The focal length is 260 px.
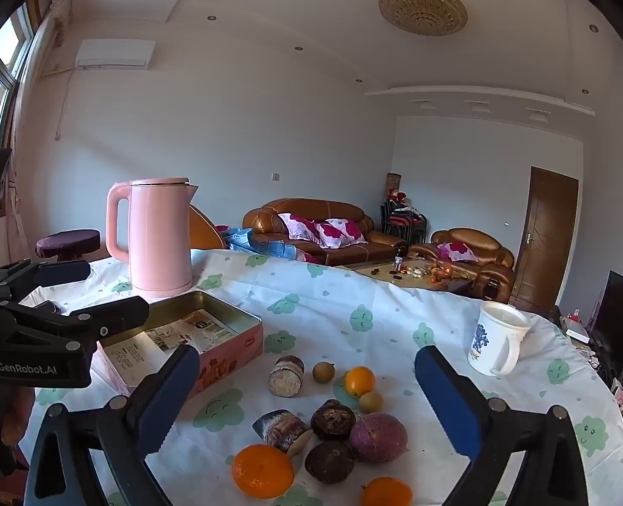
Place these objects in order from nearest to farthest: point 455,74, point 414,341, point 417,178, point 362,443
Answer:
point 362,443 → point 414,341 → point 455,74 → point 417,178

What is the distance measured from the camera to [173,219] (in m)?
0.441

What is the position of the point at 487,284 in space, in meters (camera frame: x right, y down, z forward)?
(2.108, 0.336, 2.594)

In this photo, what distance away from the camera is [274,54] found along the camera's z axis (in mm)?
2552

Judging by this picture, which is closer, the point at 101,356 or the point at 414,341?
the point at 101,356

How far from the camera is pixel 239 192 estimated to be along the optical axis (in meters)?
2.789

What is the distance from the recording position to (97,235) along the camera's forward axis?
1.516 meters

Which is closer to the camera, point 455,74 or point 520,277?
point 455,74

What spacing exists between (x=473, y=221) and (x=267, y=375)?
428.3cm

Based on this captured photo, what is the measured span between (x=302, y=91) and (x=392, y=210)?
7.750 ft

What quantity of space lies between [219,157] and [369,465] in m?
2.844

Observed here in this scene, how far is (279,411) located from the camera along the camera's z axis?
0.645 ft

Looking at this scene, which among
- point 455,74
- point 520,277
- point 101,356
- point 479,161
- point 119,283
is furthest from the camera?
point 479,161

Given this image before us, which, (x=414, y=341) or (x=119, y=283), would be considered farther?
(x=119, y=283)

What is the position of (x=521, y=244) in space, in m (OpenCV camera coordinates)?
(3.203, -0.206, 3.053)

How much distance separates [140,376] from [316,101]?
3.691 m

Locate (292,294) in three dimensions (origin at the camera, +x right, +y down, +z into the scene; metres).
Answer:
(-0.036, 0.080, 0.499)

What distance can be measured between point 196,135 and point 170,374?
2.777 meters

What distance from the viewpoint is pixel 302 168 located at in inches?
129.77

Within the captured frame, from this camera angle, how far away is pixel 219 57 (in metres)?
2.149

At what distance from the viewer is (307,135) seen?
3216mm

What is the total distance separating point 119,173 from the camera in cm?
186.3

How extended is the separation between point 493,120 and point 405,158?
1.855m
